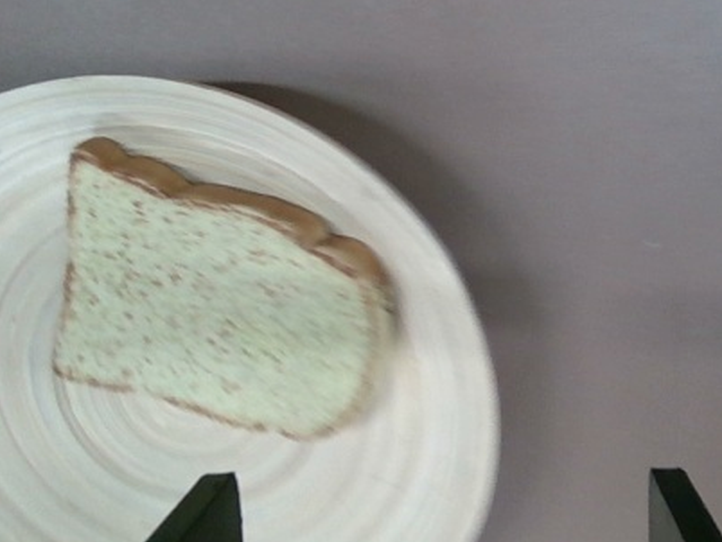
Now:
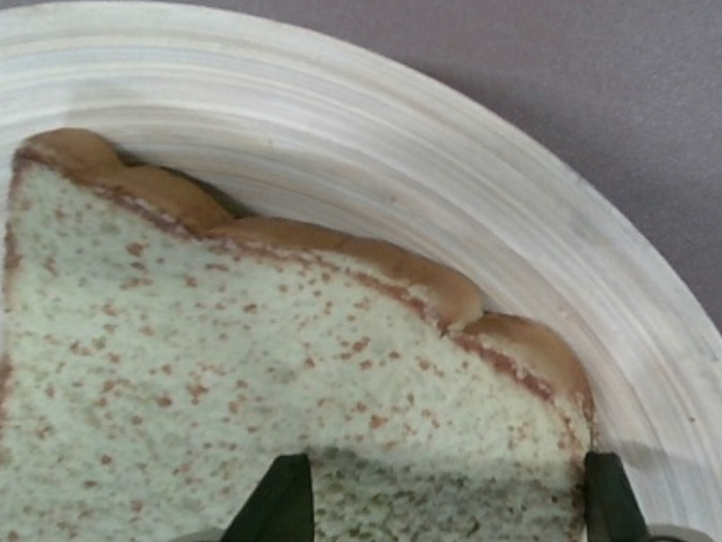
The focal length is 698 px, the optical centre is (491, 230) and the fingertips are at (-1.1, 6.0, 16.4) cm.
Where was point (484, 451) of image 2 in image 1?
[326, 307]
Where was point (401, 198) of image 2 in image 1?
[277, 173]
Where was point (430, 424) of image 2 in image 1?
[297, 293]
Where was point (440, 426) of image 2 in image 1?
[303, 294]
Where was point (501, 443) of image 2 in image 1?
[334, 302]
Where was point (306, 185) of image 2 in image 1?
[226, 167]
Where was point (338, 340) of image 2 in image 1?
[247, 250]
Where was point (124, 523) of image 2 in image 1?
[141, 349]
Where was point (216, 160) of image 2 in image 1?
[177, 153]
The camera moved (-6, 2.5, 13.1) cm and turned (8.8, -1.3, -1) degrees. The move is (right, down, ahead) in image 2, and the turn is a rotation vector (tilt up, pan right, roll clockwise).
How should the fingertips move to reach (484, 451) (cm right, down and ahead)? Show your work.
Match in image 1: (326, 307)
Lens distortion: small
Corrected for the turn = (326, 307) rotated by (-8.8, 1.3, 1) degrees = (336, 415)
Disparity in x = 336 − 484 = -148 px
Pixels from centre = 336 − 491 = -155 px
Depth = (focal length × move right − pixels from centre × move ahead) / disparity = (698 × (-6) − (-155) × 13.1) / (-148) = (-4188 − (-2030.5)) / (-148) = -2157.5 / (-148) = 14.6 cm
Right of the camera = (x − centre x) × depth / focal length = (484 − 491) × 14.6 / 698 = -0.1 cm
Down from the camera = (y − centre y) × depth / focal length = (451 − 230) × 14.6 / 698 = 4.6 cm
Offset = (right, down, depth) − fingertips = (-0.1, 4.6, 14.6) − (-1.1, 6.0, 16.4) = (1.0, -1.4, -1.8) cm
If I closed now, would that point be between the fingertips? maybe
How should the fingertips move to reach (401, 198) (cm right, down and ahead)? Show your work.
Match in image 1: (277, 173)
Lens distortion: small
Corrected for the turn = (277, 173) rotated by (-8.8, 1.3, 1) degrees = (295, 277)
Disparity in x = 295 − 401 = -106 px
Pixels from centre = 295 − 491 = -196 px
Depth = (focal length × move right − pixels from centre × move ahead) / disparity = (698 × (-6) − (-196) × 13.1) / (-106) = (-4188 − (-2567.6)) / (-106) = -1620.4 / (-106) = 15.3 cm
Right of the camera = (x − centre x) × depth / focal length = (401 − 491) × 15.3 / 698 = -2.0 cm
Down from the camera = (y − centre y) × depth / focal length = (198 − 230) × 15.3 / 698 = -0.7 cm
Offset = (right, down, depth) − fingertips = (-2.0, -0.7, 15.3) − (-1.1, 6.0, 16.4) = (-0.9, -6.7, -1.1) cm
If I closed now, would that point be between the fingertips? no
